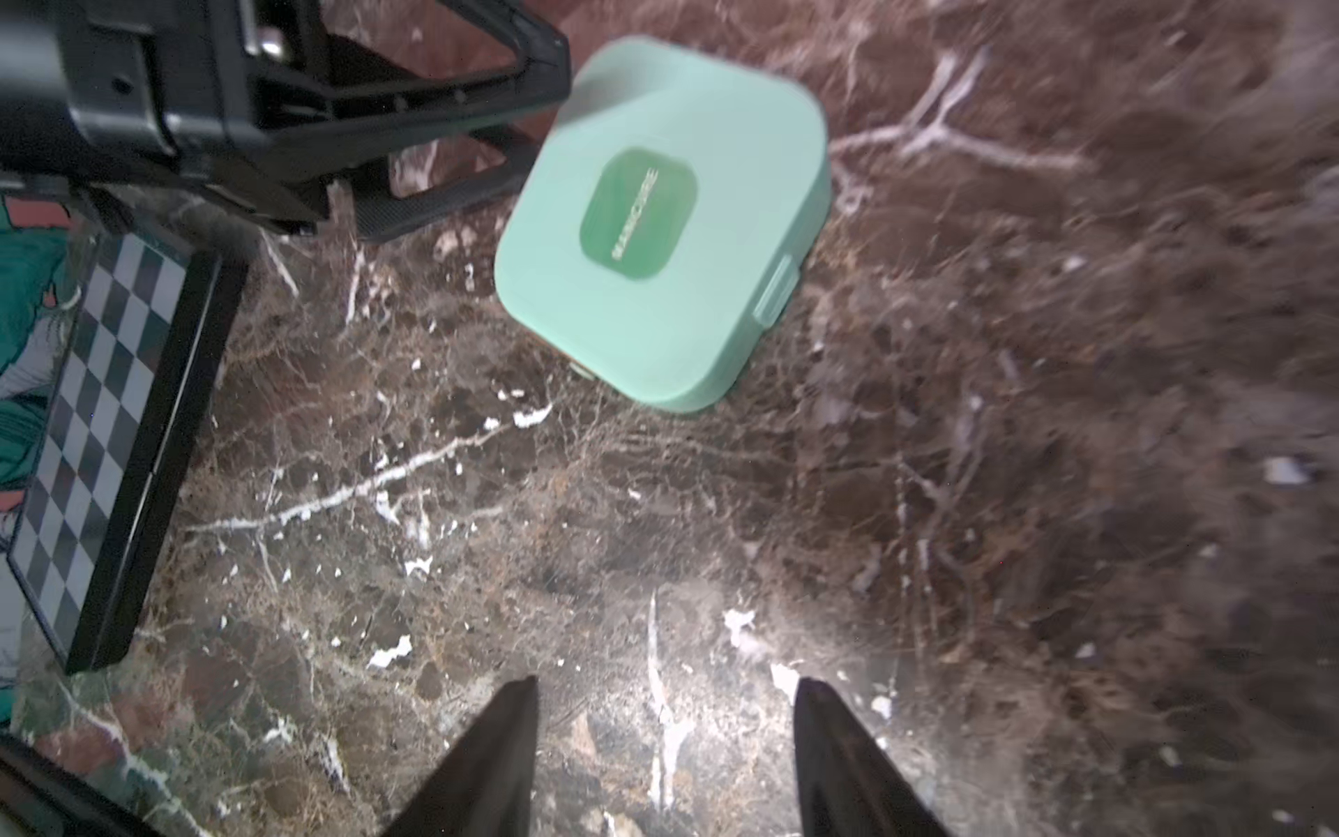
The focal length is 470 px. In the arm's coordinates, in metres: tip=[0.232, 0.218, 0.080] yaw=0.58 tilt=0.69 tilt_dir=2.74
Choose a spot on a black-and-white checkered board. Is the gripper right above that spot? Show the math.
Black-and-white checkered board: at (118, 341)
Where the gripper would land: (758, 605)
Offset right in the image ≈ -0.420 m
Offset up in the image ≈ 0.123 m
Image right, in the arm's axes = (cos(yaw), sin(yaw)) = (cos(0.58), sin(0.58)) = (0.836, 0.548)
Image up, in the arm's axes = (-sin(yaw), cos(yaw)) = (-0.548, 0.836)
Move = offset right × image right + offset up × image up = -0.420 × (0.836, 0.548) + 0.123 × (-0.548, 0.836) = (-0.419, -0.127) m
New position = tip + move = (0.232, 0.218) + (-0.419, -0.127) = (-0.187, 0.091) m
Distance to move = √((-0.419)² + (-0.127)²) = 0.438 m
Lined up (within 0.02 m)? 0.438 ≥ 0.02, so no
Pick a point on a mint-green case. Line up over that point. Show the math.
Mint-green case: at (676, 196)
Where the gripper would land: (758, 605)
Offset right in the image ≈ -0.017 m
Offset up in the image ≈ 0.127 m
Image right, in the arm's axes = (cos(yaw), sin(yaw)) = (cos(0.58), sin(0.58)) = (0.836, 0.548)
Image up, in the arm's axes = (-sin(yaw), cos(yaw)) = (-0.548, 0.836)
Move = offset right × image right + offset up × image up = -0.017 × (0.836, 0.548) + 0.127 × (-0.548, 0.836) = (-0.084, 0.097) m
New position = tip + move = (0.232, 0.218) + (-0.084, 0.097) = (0.148, 0.315) m
Distance to move = √((-0.084)² + 0.097²) = 0.128 m
Lined up already (within 0.02 m)? 0.128 ≥ 0.02, so no
